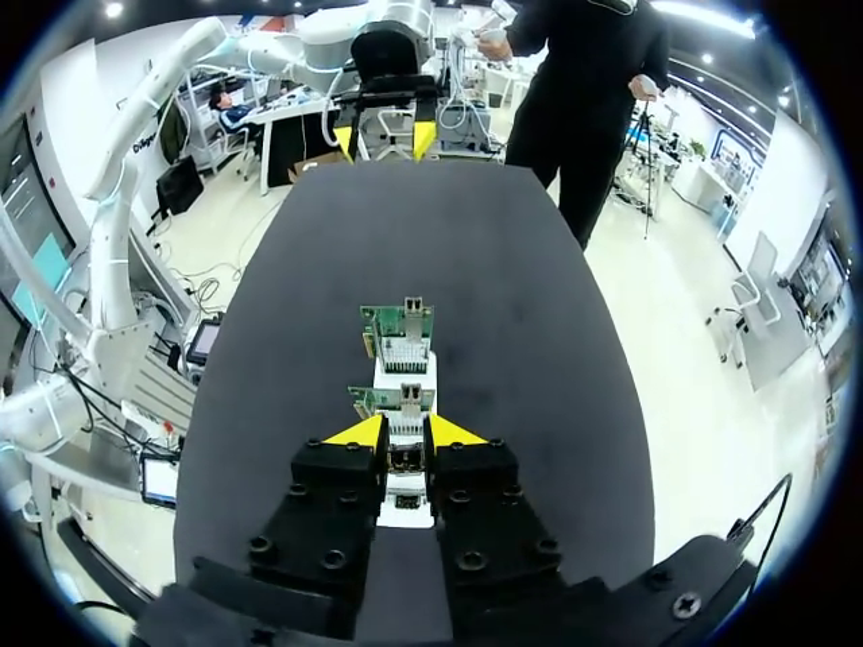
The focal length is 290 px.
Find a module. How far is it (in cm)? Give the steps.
Pixel: (397, 330)
Edges: (363, 334), (430, 334)
Span in pixels = 430 - 363 = 67 px
True span ≈ 6.6 cm
Distance = focal length × true span / span in pixels = 290 × 6.6 / 67 = 28.6 cm
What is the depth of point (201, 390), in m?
0.34
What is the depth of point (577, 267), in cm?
47.1
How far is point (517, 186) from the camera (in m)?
0.63
